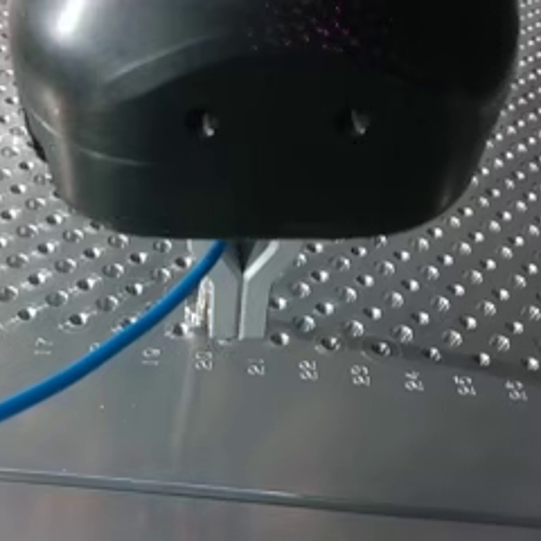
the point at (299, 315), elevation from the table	0.0 in
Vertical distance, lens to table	7.7 in
